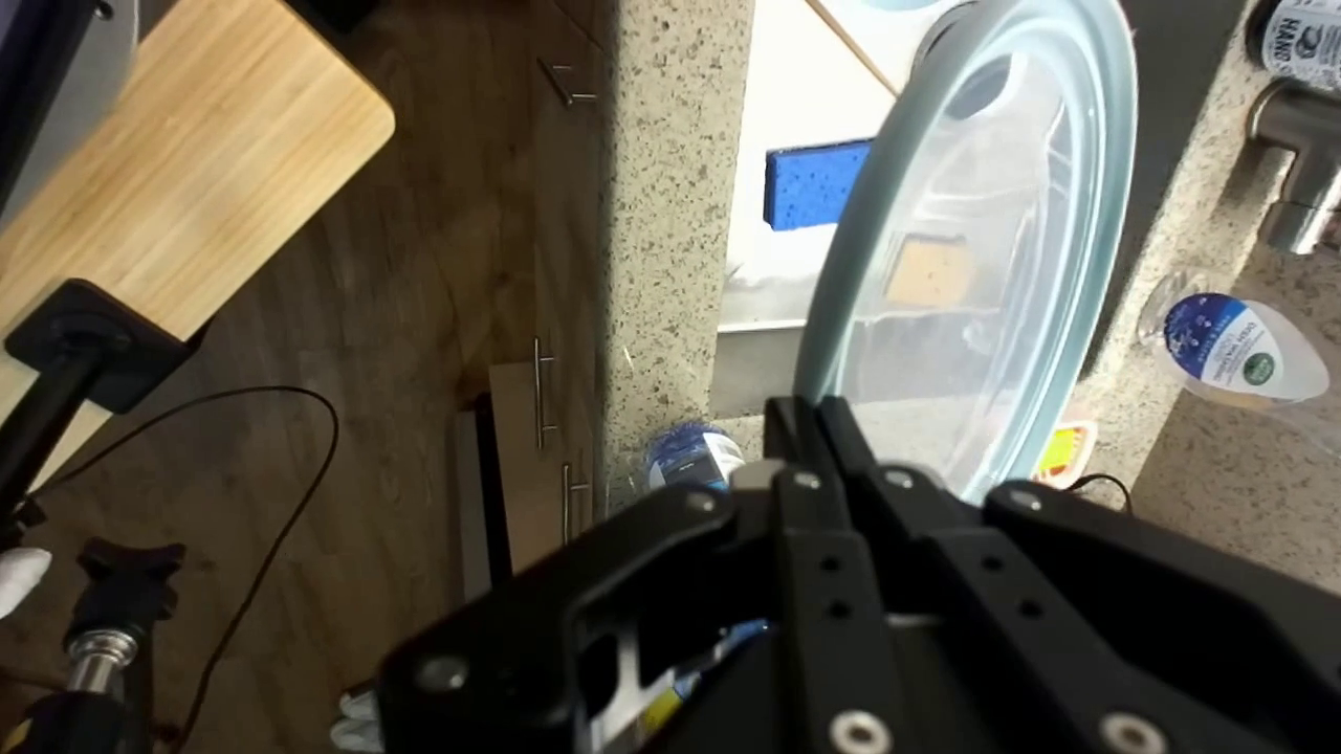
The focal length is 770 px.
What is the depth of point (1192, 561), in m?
0.10
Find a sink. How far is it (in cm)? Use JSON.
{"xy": [755, 368], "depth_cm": 73.3}
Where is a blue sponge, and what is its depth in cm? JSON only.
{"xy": [818, 184], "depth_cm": 71.8}
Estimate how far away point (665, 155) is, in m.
0.52
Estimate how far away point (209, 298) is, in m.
0.55
